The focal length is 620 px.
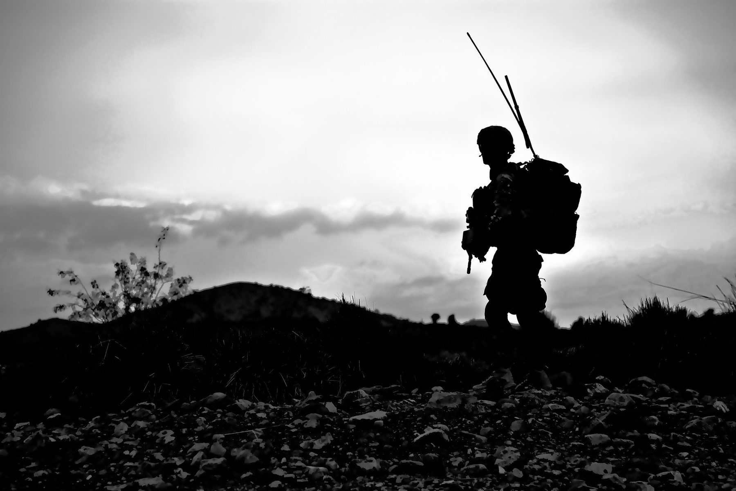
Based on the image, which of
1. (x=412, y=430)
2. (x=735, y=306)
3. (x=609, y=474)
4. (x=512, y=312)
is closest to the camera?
(x=609, y=474)

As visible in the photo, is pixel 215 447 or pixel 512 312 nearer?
pixel 215 447

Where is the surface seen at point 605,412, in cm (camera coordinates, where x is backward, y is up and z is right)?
(-456, -123, 176)

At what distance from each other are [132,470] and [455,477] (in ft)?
6.44

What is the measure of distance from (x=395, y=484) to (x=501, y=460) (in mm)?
698

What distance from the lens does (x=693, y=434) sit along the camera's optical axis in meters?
4.35

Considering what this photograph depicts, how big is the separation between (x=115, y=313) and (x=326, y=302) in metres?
4.78

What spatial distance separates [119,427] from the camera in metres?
4.50

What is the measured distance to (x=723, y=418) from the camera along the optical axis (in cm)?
466

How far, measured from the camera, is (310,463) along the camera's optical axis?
3.73 metres

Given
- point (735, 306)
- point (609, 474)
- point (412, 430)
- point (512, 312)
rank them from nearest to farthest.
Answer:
point (609, 474), point (412, 430), point (512, 312), point (735, 306)

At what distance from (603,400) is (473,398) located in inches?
45.8

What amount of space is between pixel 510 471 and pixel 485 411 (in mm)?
970

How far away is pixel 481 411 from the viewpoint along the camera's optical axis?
454 cm

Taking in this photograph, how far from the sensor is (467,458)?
3783 millimetres

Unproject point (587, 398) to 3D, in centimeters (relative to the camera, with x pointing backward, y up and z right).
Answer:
(-515, -128, 183)

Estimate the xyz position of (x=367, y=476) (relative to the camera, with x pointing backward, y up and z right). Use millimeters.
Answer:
(-3576, -1337, -4)

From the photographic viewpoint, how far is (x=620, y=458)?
154 inches

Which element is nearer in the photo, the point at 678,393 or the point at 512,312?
the point at 678,393

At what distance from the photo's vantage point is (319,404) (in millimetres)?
4582

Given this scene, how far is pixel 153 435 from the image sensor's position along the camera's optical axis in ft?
14.2

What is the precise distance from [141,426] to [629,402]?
3614mm

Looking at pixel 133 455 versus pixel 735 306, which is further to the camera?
pixel 735 306
